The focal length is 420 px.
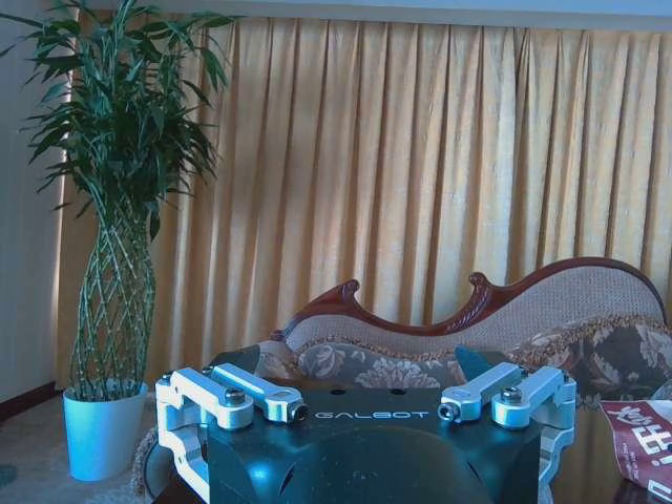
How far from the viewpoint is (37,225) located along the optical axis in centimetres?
232.8

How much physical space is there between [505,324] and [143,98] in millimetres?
1799

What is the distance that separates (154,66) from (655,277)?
110.53 inches

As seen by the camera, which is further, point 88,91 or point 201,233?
point 201,233

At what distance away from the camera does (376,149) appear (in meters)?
2.393

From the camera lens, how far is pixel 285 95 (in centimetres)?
242.7

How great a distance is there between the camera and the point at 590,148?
7.678 feet

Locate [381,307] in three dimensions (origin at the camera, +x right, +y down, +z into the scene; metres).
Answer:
(0.253, 0.290, 2.408)

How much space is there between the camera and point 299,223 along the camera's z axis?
2.446 m

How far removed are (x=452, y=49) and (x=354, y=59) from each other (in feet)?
1.835

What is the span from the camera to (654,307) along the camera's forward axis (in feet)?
5.710

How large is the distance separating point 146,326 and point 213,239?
2.523ft

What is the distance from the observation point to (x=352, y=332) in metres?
1.785

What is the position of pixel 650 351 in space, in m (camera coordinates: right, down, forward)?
(1.137, 0.343, 1.495)

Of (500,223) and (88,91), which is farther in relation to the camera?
(500,223)

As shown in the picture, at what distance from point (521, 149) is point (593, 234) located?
638 millimetres

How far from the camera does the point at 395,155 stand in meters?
2.384

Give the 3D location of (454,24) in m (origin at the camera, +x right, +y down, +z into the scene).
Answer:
(0.661, -1.325, 2.342)

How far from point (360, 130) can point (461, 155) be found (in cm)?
59.4

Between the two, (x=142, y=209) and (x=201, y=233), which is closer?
(x=142, y=209)

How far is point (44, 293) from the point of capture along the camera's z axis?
2.416 m
